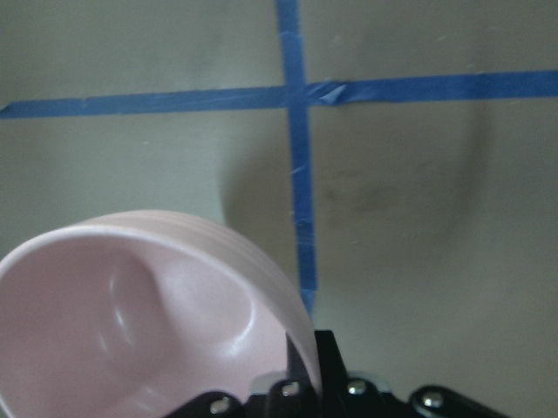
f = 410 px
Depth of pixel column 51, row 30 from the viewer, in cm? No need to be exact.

21

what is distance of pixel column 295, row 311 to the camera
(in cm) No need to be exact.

13

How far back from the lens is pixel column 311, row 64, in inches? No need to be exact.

7

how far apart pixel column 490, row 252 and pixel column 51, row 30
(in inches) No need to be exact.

9

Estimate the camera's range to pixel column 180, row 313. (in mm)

174

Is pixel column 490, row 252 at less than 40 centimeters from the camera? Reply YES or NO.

YES

